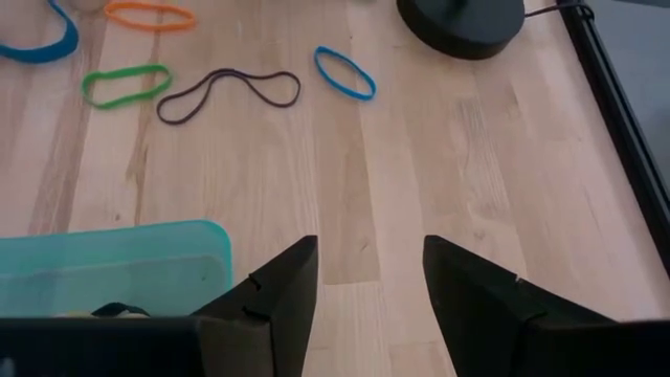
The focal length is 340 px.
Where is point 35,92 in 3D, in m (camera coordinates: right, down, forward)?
(-0.247, -0.080, 0.275)

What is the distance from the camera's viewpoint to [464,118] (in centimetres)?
35.2

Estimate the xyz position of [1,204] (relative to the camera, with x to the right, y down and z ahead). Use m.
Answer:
(-0.241, 0.010, 0.242)

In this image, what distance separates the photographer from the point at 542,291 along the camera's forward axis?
68mm

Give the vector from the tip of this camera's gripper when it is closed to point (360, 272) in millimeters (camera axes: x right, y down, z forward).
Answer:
(9, 48, 165)

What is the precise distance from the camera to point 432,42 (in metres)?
0.374

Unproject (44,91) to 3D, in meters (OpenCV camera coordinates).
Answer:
(-0.241, -0.082, 0.277)

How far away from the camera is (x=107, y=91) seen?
0.288 metres

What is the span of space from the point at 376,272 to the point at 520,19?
0.338 meters

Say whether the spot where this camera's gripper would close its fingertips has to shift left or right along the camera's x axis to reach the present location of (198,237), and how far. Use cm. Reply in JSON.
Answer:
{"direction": "left", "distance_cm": 11.0}

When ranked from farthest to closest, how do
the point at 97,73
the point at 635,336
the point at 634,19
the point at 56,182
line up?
the point at 634,19
the point at 97,73
the point at 56,182
the point at 635,336

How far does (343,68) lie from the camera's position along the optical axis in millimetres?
344

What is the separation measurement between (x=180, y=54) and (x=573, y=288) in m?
0.421

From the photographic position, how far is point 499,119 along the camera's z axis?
36.2 centimetres

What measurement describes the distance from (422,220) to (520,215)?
103mm

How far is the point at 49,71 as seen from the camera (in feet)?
0.931

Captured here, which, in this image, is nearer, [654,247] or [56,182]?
[56,182]

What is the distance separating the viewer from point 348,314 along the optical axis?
0.261 meters

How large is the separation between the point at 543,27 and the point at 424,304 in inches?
15.37

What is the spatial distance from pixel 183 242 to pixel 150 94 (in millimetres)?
141

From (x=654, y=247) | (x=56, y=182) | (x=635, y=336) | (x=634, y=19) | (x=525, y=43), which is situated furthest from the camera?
(x=634, y=19)

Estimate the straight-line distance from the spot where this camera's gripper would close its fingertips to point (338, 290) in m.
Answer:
0.168

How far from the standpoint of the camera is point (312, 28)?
0.356 meters

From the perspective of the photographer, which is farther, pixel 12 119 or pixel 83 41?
pixel 83 41

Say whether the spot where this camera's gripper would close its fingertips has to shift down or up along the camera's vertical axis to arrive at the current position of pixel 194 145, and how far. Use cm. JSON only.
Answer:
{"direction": "up", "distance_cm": 5.7}

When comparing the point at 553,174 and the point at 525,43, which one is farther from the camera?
the point at 525,43

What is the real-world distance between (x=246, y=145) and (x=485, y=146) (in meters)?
0.236
